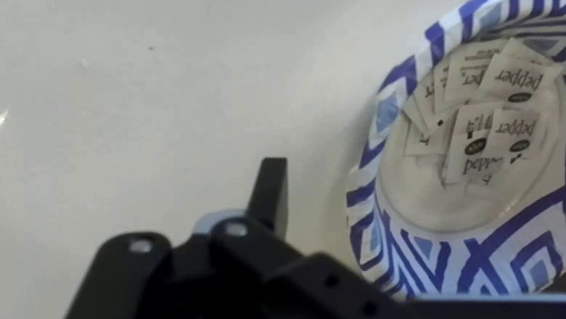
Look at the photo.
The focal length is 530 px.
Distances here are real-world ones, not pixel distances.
Q: distance between the spot at (453, 177) and the spot at (463, 308)?
The distance from the spot at (453, 177) to the spot at (463, 308) is 6.2 inches.
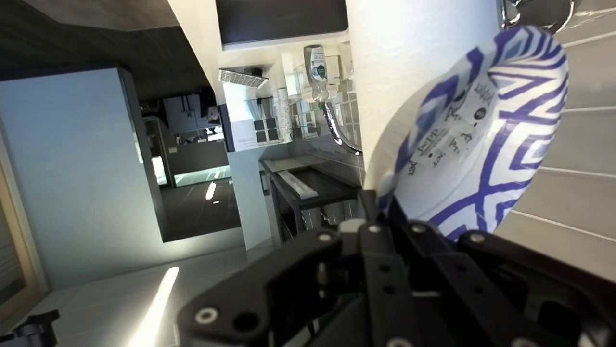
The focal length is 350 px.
Q: distance between the spot at (276, 134) and the spot at (312, 243)?
The distance from the spot at (276, 134) to the spot at (312, 243) is 130.0 inches.
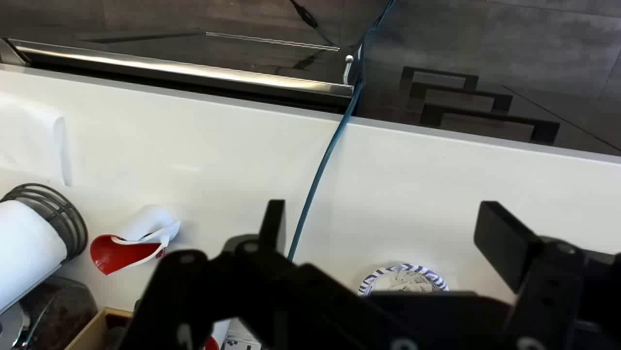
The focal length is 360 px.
Q: distance between the spot at (266, 33) and the spot at (552, 87)?
The distance from the spot at (266, 33) to the spot at (552, 87) is 40.2 inches.
